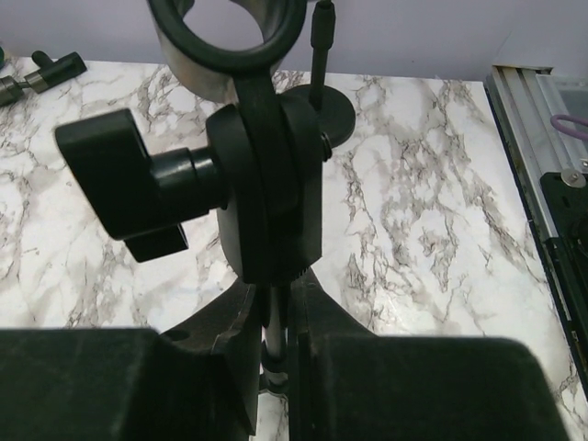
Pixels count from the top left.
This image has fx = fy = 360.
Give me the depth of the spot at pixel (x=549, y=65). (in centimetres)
54.2 centimetres.
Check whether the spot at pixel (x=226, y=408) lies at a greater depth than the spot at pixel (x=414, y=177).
No.
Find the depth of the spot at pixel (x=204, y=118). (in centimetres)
47.7 centimetres.
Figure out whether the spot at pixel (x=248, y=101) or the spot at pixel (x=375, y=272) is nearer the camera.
The spot at pixel (x=248, y=101).
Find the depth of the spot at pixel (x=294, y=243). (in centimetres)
9.7 centimetres.
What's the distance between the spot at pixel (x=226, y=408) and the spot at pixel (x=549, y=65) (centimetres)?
68.3 centimetres.
